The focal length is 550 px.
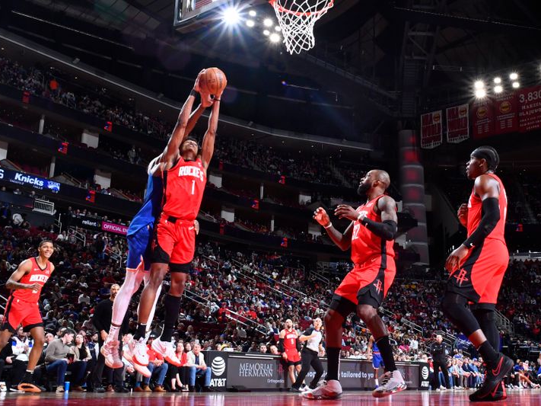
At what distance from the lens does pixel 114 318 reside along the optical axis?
498 cm

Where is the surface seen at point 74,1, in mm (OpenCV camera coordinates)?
(-10272, -10550, 28699)

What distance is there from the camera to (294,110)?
120 ft

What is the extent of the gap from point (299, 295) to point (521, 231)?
15165 mm

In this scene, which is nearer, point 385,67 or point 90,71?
point 90,71

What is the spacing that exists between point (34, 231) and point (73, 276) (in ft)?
14.8

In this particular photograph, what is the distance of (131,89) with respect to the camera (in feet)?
95.8

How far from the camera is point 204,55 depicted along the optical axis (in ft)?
111

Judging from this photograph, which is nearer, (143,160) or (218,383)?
(218,383)

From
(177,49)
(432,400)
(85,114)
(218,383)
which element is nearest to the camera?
(432,400)

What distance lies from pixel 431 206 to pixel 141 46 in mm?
22748

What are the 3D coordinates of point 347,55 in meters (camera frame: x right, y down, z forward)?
(4.84, -9.24, 34.58)

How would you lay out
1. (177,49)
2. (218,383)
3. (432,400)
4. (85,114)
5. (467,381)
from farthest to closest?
(177,49) > (85,114) > (467,381) > (218,383) > (432,400)

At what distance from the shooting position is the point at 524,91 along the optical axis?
29.9 metres

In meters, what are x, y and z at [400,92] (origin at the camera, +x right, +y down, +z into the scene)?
(7.99, -6.78, 33.78)

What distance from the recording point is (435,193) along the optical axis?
3951cm

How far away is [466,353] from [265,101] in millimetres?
19754

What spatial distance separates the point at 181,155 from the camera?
518 centimetres

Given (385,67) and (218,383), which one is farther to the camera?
(385,67)

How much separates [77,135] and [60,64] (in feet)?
13.0

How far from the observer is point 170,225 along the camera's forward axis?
15.9ft

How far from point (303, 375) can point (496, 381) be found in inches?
311

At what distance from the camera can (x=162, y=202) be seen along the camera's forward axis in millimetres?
5000
